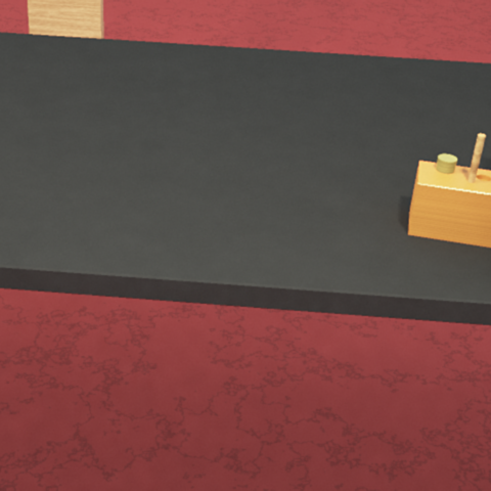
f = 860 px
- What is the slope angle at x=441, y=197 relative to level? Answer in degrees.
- roughly 90 deg
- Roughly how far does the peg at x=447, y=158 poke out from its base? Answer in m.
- roughly 0.015 metres
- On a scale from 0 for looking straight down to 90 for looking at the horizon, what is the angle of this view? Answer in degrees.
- roughly 59 deg
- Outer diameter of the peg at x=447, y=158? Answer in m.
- roughly 0.021 metres
